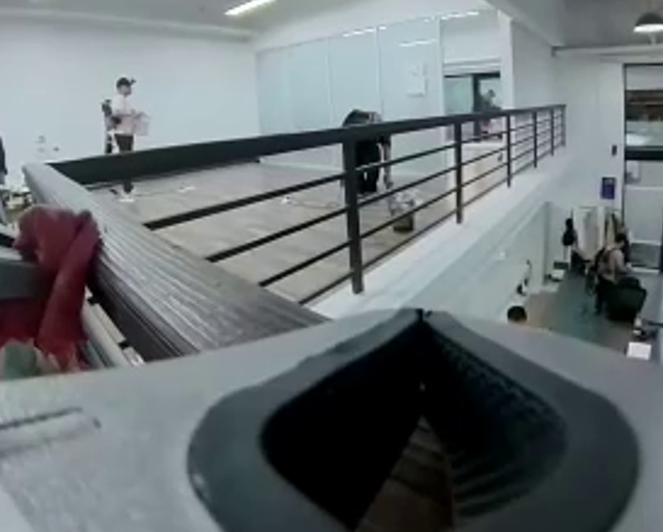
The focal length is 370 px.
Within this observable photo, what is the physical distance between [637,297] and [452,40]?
5.24m

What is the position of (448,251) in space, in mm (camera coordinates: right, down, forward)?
(739, -71, 2312)

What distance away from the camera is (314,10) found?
5255mm

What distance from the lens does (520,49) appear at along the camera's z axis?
361.9 centimetres

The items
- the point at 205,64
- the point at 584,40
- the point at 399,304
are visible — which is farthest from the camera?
the point at 205,64

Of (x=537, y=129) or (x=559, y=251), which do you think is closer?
(x=537, y=129)

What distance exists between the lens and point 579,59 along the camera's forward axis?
491.0 centimetres

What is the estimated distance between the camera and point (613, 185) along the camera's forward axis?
5523mm

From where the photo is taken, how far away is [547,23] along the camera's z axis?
367.2 cm

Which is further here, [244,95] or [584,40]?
[244,95]

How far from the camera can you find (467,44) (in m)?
5.29

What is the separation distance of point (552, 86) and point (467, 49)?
5.659 feet

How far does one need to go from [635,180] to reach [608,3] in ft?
11.51

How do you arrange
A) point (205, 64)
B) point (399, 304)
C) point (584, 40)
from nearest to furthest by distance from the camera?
point (399, 304) < point (584, 40) < point (205, 64)

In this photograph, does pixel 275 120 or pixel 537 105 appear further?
pixel 275 120

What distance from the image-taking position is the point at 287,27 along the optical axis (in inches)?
226.93

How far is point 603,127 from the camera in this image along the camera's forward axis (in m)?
5.19

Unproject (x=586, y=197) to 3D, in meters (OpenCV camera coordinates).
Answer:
(4.890, -1.046, 5.945)

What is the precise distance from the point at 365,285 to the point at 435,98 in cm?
345.9

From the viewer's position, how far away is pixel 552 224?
659.7 cm

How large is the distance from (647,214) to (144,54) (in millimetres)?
9817

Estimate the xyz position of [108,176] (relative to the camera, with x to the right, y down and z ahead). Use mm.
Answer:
(-658, -218, 1025)

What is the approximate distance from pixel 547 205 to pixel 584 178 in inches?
35.95
